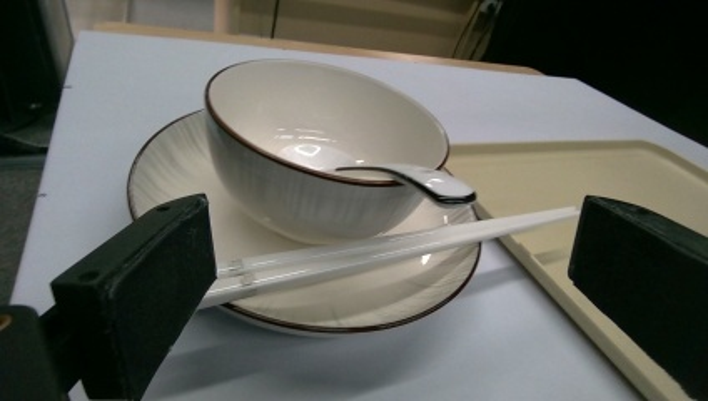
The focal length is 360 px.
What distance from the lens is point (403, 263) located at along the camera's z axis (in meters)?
0.205

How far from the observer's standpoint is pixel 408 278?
7.71 inches

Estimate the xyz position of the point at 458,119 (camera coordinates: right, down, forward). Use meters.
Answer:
(0.115, -0.090, 0.402)

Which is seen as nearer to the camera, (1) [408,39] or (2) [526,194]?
(2) [526,194]

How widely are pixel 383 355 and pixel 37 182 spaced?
127.4 cm

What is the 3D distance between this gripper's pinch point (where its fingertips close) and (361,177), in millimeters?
36

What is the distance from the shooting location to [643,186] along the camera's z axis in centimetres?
37.8

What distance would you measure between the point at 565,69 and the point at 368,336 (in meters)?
1.364

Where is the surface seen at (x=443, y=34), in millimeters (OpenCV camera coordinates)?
(421, -787, 1706)

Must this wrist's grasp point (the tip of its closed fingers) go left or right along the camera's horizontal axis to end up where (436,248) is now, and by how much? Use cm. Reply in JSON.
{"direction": "right", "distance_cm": 2.9}

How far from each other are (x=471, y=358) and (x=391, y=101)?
0.143 meters

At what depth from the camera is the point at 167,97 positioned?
11.16 inches

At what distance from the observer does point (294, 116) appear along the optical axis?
0.214m

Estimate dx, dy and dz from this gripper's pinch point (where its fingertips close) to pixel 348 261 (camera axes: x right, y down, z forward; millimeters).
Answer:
(-12, 23, 37)

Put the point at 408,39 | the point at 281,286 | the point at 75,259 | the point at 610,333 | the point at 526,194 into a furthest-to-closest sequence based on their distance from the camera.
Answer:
the point at 408,39 > the point at 526,194 > the point at 610,333 > the point at 75,259 > the point at 281,286

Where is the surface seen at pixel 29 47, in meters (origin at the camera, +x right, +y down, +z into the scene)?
(-0.973, -0.459, 1.080)

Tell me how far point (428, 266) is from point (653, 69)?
1.132 metres

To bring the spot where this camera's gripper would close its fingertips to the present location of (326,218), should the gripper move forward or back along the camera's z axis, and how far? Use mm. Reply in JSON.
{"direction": "forward", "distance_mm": 36}

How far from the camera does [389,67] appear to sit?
0.474m

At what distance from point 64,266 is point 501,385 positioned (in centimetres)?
20.2

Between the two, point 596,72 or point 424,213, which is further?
point 596,72

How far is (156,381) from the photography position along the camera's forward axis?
0.134 metres

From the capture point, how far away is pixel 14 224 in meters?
0.906

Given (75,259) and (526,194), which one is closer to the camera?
(75,259)

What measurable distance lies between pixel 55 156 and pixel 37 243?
70 millimetres

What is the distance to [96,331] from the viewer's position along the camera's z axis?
0.181 feet

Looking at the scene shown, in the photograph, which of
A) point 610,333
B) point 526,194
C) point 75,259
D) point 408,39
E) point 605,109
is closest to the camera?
point 75,259
